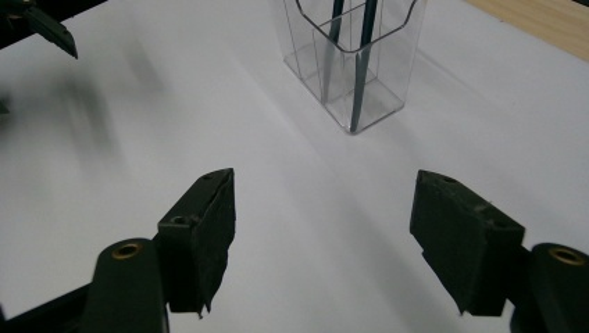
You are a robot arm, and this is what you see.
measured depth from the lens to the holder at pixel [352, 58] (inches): 7
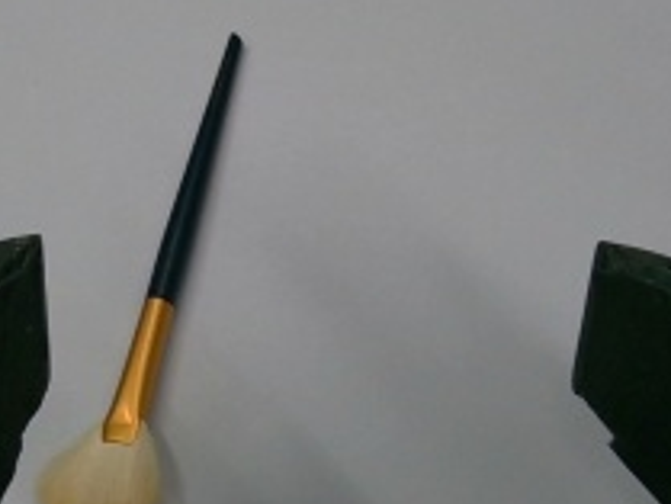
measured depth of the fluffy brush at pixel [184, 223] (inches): 7
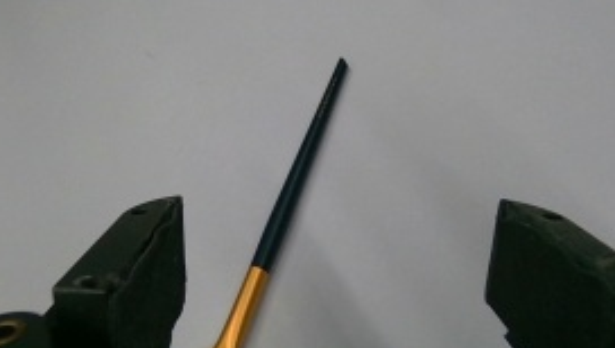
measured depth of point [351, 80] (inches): 9
